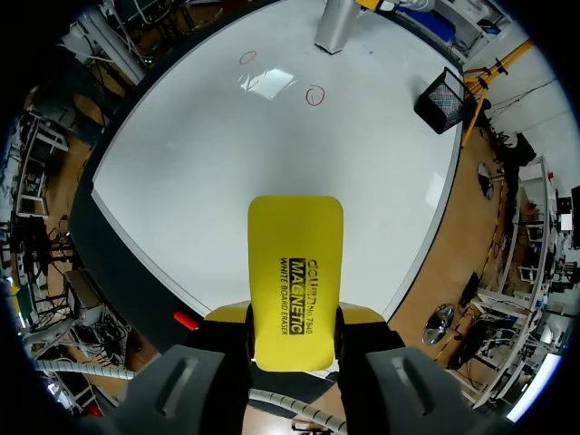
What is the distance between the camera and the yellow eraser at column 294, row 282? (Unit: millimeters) 88 millimeters.
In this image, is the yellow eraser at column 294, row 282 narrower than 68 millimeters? Yep.
